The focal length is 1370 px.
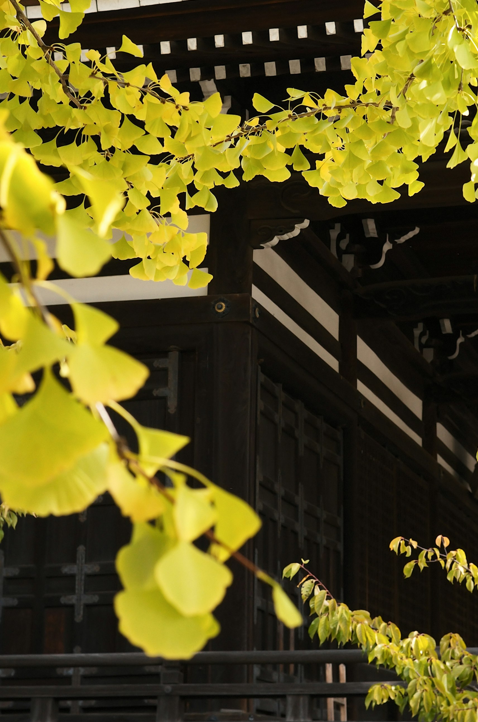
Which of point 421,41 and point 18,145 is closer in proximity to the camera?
point 18,145

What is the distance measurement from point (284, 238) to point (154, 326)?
87 cm

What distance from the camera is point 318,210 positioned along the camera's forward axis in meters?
6.73

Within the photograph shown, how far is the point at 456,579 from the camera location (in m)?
5.22

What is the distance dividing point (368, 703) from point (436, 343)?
250 inches

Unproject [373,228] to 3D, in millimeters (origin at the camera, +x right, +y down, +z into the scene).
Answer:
(815, -803, 8311)

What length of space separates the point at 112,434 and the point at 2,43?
8.92 feet

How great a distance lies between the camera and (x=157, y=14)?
6094 millimetres

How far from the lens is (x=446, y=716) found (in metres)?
4.23

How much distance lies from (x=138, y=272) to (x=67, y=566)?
3.32 meters

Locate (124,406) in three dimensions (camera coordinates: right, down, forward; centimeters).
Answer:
(-57, 22, 696)

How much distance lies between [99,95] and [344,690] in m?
3.22

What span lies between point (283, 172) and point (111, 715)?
3.71m

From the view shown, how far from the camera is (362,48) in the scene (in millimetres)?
4302

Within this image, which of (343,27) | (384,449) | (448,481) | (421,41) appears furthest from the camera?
(448,481)

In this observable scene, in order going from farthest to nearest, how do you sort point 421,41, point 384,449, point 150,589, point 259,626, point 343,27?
point 384,449 → point 259,626 → point 343,27 → point 421,41 → point 150,589

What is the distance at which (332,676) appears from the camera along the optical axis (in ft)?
24.2

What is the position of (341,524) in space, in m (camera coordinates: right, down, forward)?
(0.64, 1.01, 8.67)

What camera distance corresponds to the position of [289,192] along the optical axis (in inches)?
267

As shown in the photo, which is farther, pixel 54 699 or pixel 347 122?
pixel 54 699

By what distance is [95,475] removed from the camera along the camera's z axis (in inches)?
41.5

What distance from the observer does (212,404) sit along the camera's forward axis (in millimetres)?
6846

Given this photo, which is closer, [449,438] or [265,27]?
[265,27]
